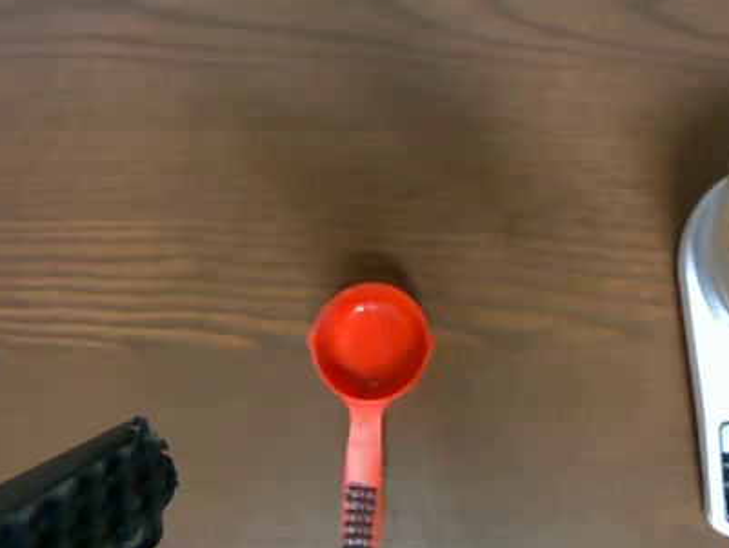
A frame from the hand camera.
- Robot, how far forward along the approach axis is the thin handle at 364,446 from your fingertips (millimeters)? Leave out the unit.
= 168
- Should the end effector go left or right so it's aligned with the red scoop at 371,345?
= left
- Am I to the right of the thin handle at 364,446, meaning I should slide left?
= Yep
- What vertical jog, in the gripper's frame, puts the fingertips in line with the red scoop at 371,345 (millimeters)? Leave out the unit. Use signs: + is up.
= -124
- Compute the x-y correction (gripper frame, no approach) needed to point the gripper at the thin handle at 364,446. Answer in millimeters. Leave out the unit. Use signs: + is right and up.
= -48, -159
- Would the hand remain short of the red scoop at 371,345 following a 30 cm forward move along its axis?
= Nope
